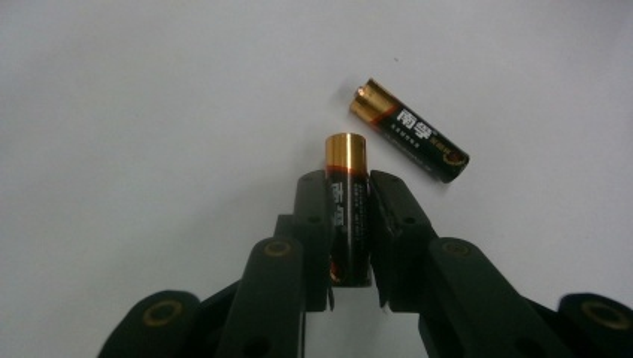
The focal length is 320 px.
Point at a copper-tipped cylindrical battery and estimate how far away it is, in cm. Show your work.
Location: (345, 152)
Edges: (344, 133), (351, 285)
Apparent size = sqrt((351 - 344)^2 + (285 - 133)^2) = 152 px
Physical size ≈ 4.2 cm
Distance from the camera = focal length * physical size / apparent size = 320 * 4.2 / 152 = 8.8 cm
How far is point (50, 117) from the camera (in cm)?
10.5
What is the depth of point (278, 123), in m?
0.123
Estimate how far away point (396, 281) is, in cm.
7.3
